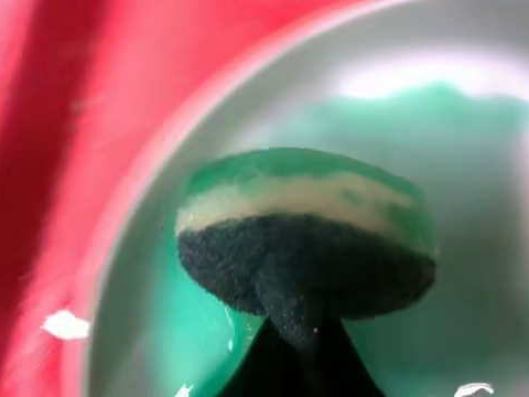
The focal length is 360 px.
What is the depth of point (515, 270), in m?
0.107
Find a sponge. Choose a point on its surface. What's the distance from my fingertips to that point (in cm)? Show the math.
Where the fingertips would meet: at (301, 326), depth ≈ 9.5 cm
Sponge: at (305, 240), depth ≈ 8.2 cm
Ahead = object depth − fingertip depth = 8.2 − 9.5 = -1.3 cm
Right of the fingertips ≈ 0.1 cm
Down from the fingertips ≈ -2.4 cm
Distance = √(ahead² + right² + down²) = √((-1.3)² + 0.1² + (-2.4)²) = 2.7 cm
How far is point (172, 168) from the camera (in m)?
0.088
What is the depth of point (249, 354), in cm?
6.9
